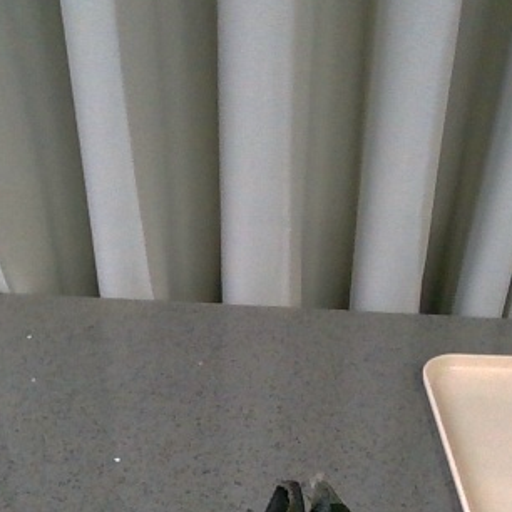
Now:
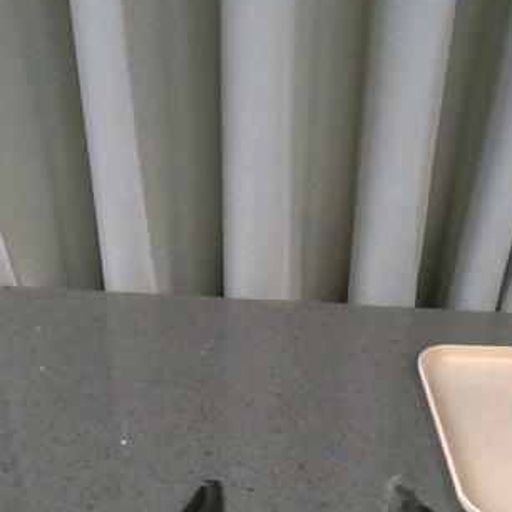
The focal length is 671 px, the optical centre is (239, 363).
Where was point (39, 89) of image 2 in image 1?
[29, 90]
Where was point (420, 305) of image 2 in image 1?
[425, 311]
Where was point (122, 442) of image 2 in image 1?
[116, 460]
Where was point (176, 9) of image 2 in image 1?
[171, 6]
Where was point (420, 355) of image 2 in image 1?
[425, 365]
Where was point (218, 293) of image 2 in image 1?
[216, 299]
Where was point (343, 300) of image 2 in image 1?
[345, 306]
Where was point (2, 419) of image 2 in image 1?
out of view
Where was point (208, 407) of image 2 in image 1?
[205, 421]
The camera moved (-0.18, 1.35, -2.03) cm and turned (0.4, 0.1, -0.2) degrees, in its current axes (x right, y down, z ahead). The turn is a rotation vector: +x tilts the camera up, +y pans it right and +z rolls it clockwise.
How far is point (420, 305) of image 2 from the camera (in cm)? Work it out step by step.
In image 1: (425, 311)
Lens distortion: small
Without the rotation = (425, 311) rotated by (-0.4, -0.1, 0.2) degrees = (424, 316)
Shift in y = 316 - 305 = 11 px
Pixels from centre = 316 - 363 = -47 px
Depth = (focal length * move down - pixels from centre * move ahead) / shift = (671 * 1.35 - (-47) * (-2.03)) / 11 = (905.85 - 95.41) / 11 = 810.44 / 11 = 73.7 cm
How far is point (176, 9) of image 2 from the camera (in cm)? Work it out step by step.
In image 1: (171, 6)
Lens distortion: small
Without the rotation = (171, 6) rotated by (-0.4, -0.1, 0.2) degrees = (171, 12)
Shift in x = 171 - 176 = -5 px, too small to triangulate
Estimated depth ≈ 58.0 cm
